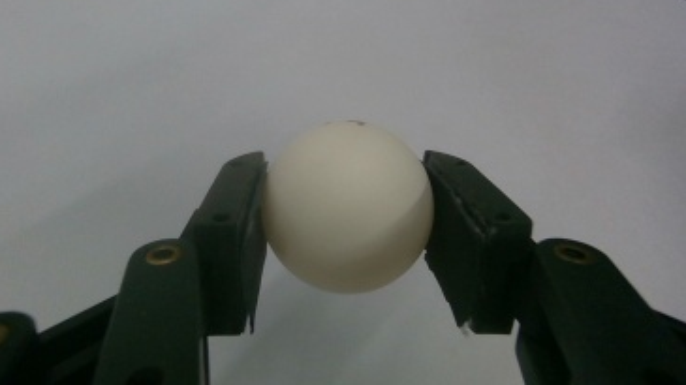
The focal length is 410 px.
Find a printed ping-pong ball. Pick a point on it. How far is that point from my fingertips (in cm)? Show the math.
Where the fingertips would meet: at (341, 183), depth: about 11.2 cm
Printed ping-pong ball: at (346, 190), depth: about 6.9 cm
Ahead = object depth - fingertip depth = 6.9 - 11.2 = -4.3 cm
Right of the fingertips: about -0.3 cm
Down from the fingertips: about -0.1 cm
Total distance = sqrt(ahead^2 + right^2 + down^2) = sqrt((-4.3)^2 + (-0.3)^2 + (-0.1)^2) = 4.3 cm
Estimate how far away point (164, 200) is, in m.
0.159
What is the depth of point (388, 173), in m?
0.070
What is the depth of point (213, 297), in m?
0.072
